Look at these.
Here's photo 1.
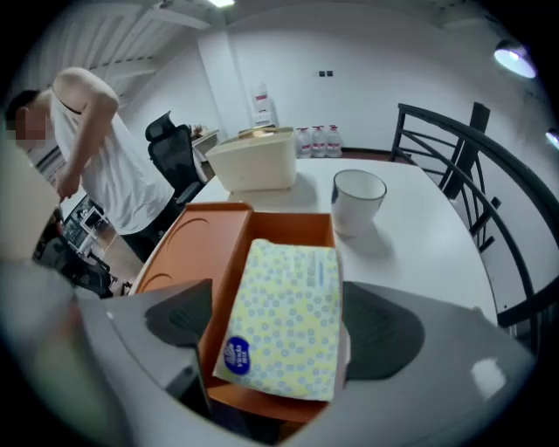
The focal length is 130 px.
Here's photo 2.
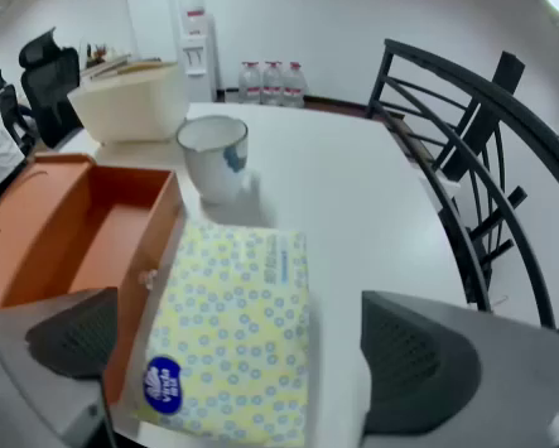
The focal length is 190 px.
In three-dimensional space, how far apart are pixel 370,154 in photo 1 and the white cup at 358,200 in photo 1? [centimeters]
275.4
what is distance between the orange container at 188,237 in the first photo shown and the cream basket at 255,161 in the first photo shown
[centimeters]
20.1
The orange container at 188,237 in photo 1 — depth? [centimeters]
18.7
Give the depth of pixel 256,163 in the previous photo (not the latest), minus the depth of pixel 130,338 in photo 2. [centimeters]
14.8
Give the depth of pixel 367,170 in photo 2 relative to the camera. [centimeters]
32.3
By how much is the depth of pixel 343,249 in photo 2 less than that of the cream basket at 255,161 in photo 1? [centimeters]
4.3
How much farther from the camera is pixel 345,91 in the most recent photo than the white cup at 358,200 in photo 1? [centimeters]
194.3
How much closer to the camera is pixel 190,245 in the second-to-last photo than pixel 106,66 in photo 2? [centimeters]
115.2
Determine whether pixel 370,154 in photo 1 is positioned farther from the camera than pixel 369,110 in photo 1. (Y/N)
Y
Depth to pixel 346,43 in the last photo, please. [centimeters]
164.2
